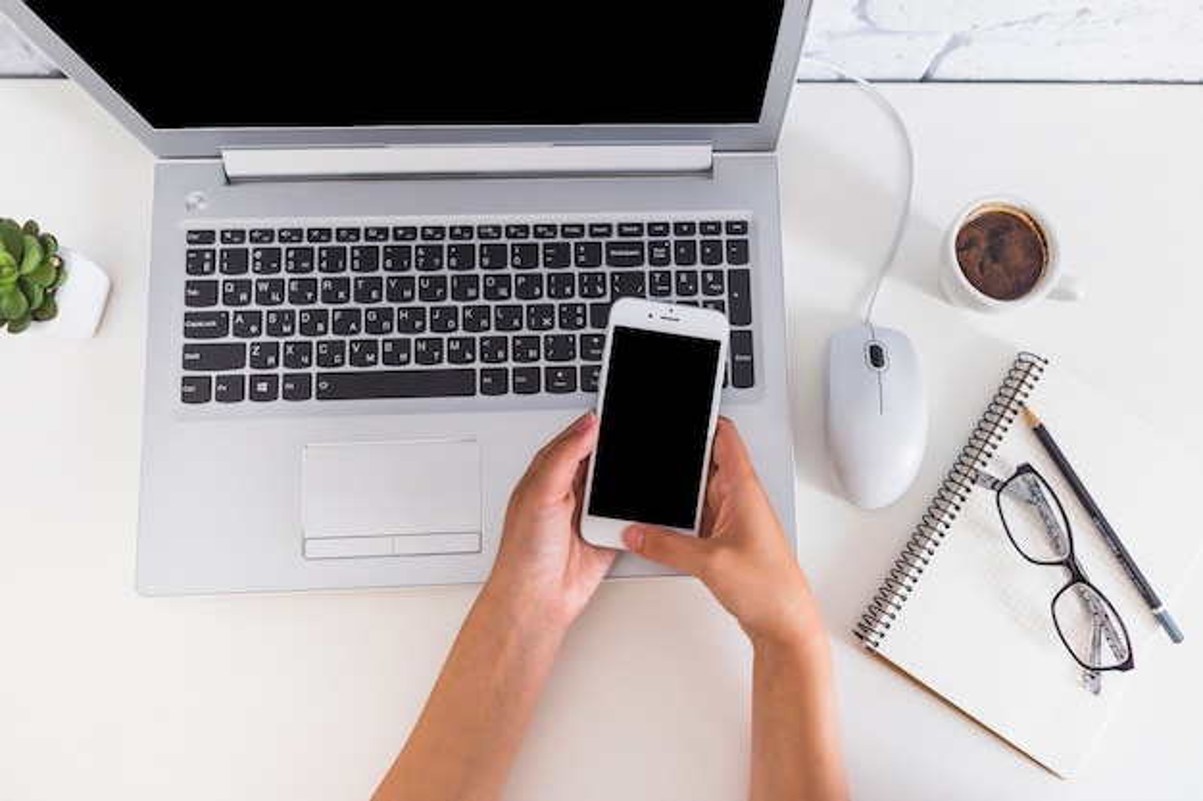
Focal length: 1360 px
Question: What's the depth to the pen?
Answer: Around 817mm.

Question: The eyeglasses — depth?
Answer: Around 821mm.

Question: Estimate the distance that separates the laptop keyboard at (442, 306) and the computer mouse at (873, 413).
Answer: Around 263mm.

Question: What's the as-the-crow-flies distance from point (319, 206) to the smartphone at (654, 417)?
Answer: Around 239mm.

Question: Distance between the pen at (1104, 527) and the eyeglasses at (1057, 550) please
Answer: Around 30mm.

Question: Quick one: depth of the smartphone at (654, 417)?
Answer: Around 795mm.

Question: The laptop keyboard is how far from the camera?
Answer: Around 817mm.

